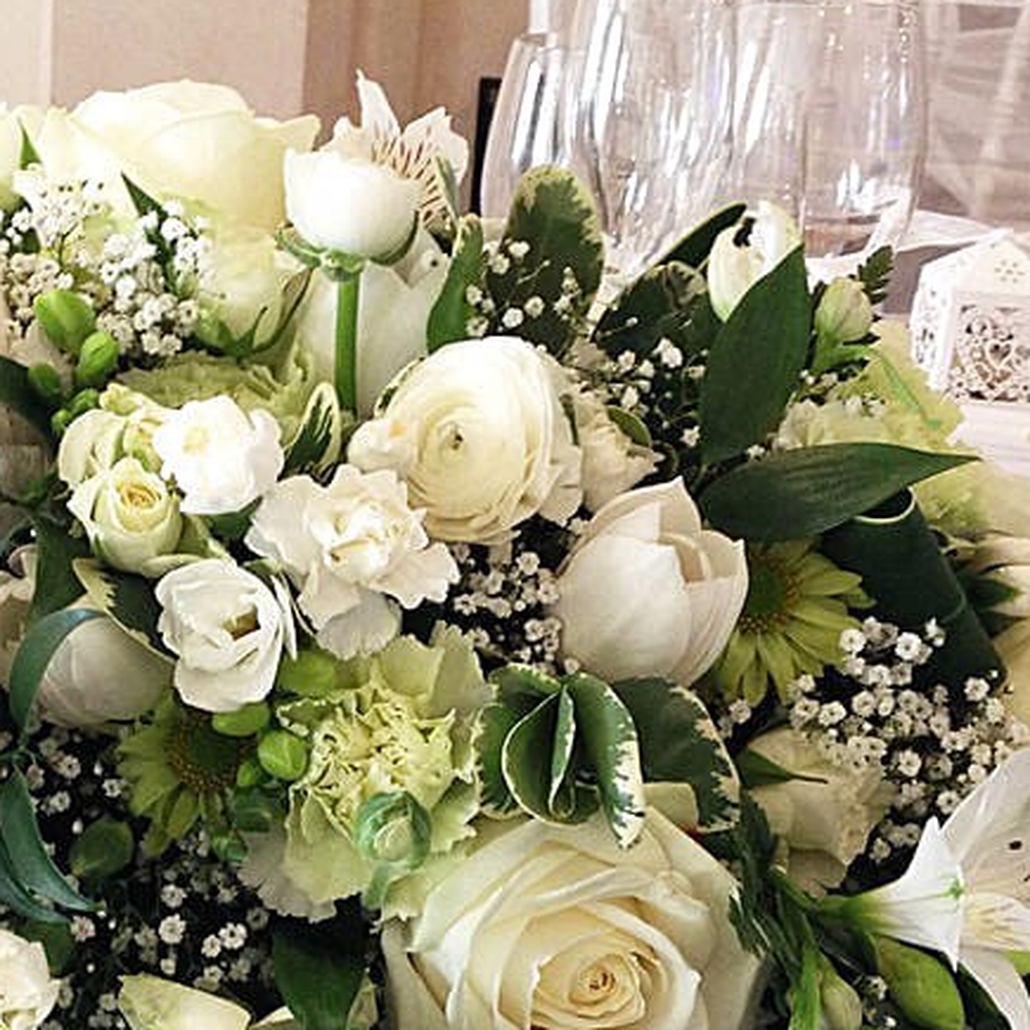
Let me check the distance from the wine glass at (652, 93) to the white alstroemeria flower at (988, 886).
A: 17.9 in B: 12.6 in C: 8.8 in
A: 17.9 in
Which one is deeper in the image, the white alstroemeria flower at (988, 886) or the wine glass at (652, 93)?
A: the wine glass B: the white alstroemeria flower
A: the wine glass
